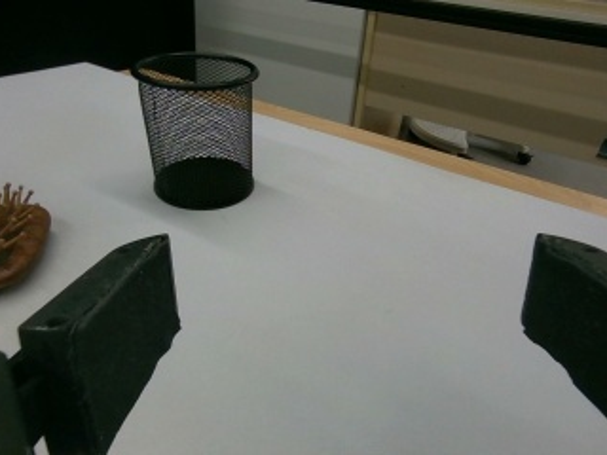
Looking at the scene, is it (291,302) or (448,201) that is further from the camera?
(448,201)

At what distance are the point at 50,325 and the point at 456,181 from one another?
0.386m

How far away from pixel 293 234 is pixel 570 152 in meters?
1.306

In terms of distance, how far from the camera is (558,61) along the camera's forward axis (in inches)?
46.05

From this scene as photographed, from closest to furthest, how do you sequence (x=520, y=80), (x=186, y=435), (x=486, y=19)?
(x=186, y=435) → (x=486, y=19) → (x=520, y=80)

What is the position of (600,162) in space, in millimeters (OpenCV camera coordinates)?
(911, -201, 1233)

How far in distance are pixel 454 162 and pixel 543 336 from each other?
1.410 ft

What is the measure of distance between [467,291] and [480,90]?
125.2cm

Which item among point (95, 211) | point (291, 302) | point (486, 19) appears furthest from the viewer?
point (486, 19)

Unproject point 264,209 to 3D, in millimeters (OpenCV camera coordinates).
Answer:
(-31, -14, 330)

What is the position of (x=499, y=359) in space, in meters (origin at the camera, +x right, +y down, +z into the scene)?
(0.106, 0.071, 0.219)

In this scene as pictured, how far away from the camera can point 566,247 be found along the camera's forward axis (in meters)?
0.084

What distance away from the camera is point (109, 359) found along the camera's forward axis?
0.069 m

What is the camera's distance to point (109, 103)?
50.5cm

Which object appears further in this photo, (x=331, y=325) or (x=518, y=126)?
(x=518, y=126)

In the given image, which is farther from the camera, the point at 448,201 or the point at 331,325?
the point at 448,201

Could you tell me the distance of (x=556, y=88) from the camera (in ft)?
3.946

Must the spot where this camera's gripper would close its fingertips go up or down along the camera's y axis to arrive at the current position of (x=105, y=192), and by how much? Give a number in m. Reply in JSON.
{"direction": "up", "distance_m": 0.035}

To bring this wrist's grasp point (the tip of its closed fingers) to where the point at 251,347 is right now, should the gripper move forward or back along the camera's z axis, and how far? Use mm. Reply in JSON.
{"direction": "forward", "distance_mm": 104}

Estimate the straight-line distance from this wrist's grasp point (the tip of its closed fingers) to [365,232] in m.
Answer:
0.204

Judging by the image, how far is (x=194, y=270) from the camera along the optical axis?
0.866 ft

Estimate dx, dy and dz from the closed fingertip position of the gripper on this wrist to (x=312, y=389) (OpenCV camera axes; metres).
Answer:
(-0.007, 0.071, 0.085)

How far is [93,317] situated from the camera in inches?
2.56

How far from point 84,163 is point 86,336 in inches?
13.96

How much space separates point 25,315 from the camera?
223 millimetres

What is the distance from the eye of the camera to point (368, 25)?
1.390 m

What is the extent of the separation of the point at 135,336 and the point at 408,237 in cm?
25.8
